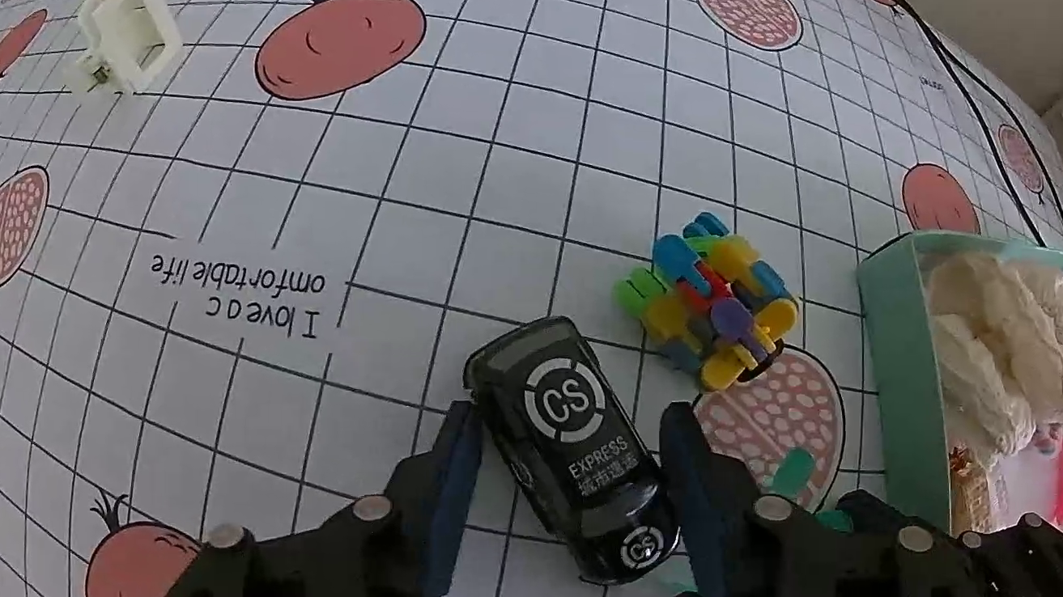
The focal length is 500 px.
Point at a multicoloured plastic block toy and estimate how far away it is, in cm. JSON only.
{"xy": [710, 303], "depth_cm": 11.6}
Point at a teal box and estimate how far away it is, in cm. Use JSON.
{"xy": [890, 277], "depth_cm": 15.0}
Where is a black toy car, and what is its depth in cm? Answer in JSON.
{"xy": [566, 438], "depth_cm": 10.4}
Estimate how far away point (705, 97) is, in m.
0.186
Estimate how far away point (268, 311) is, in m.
0.128
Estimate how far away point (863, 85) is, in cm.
21.7
